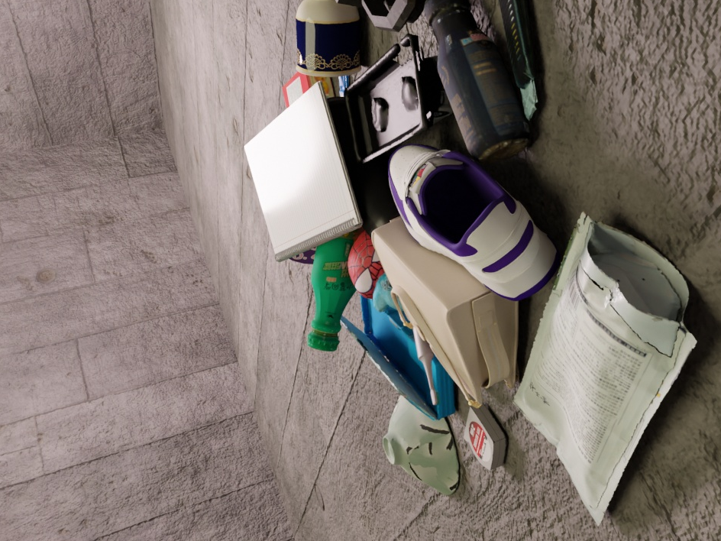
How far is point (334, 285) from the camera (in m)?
0.929
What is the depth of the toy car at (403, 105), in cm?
74.2
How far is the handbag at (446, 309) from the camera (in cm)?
75.8
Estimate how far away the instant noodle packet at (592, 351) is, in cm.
58.0
